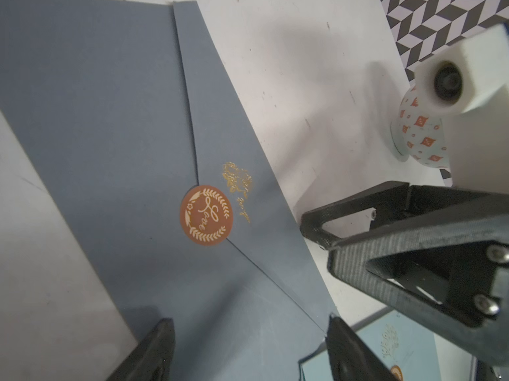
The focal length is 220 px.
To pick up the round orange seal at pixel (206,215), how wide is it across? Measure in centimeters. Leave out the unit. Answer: 3.1
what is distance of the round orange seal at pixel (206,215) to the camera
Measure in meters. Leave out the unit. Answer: 0.123
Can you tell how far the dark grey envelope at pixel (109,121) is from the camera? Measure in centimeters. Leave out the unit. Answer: 10.4
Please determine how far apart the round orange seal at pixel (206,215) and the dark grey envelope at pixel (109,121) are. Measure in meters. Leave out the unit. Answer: 0.063
